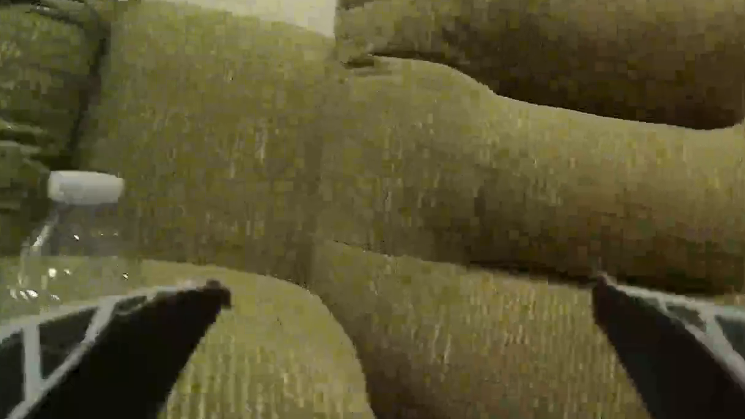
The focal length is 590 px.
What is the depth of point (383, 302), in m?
0.60
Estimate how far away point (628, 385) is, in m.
0.55
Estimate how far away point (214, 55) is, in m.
0.75
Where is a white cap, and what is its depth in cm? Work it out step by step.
Position in the image: (71, 187)
Edge pixels: (47, 186), (122, 190)
Size in the image = sqrt((122 - 47)^2 + (190 - 186)^2) = 75 px
Actual size: about 2.8 cm
Distance = focal length * actual size / size in the image = 590 * 2.8 / 75 = 22.0 cm
